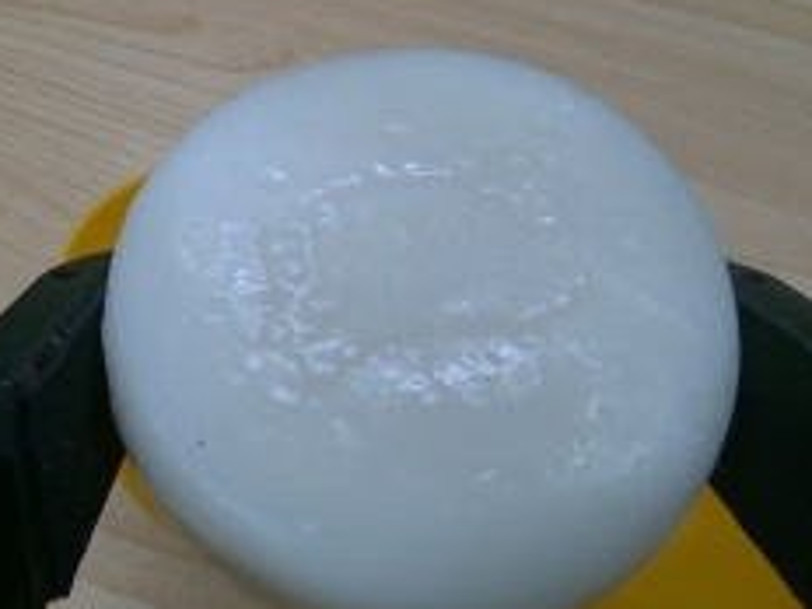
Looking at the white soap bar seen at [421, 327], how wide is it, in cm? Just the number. 6.1
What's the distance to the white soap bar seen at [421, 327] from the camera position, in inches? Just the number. 2.8
